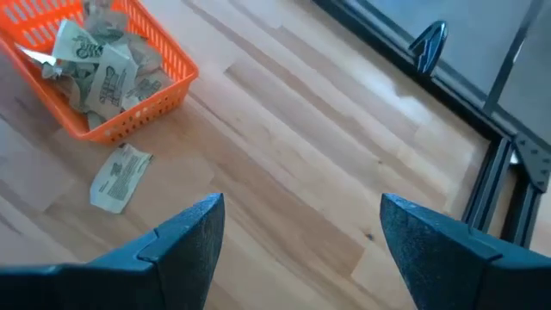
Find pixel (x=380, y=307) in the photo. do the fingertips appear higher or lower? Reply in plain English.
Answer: The fingertips are higher in the photo.
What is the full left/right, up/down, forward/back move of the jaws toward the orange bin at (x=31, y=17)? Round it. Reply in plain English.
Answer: Your fingertips get to the orange bin at (x=31, y=17) if you move the hand 24 centimetres to the left, 9 centimetres up and 19 centimetres forward.
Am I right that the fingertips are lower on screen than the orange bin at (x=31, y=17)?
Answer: Yes.
